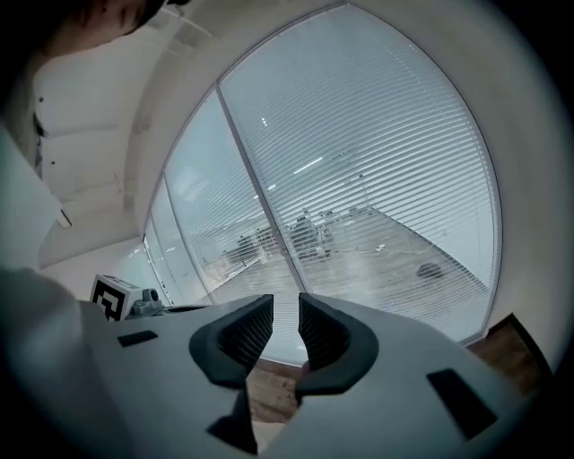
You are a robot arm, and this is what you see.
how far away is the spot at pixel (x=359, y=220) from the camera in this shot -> approximately 20.0 in
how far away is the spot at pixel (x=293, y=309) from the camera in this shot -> approximately 29.9 in
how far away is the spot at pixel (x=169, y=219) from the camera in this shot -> approximately 50.7 in
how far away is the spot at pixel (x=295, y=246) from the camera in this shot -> approximately 26.0 in
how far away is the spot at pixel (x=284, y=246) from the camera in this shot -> approximately 26.9 in
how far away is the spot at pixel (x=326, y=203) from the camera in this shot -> approximately 21.8 in
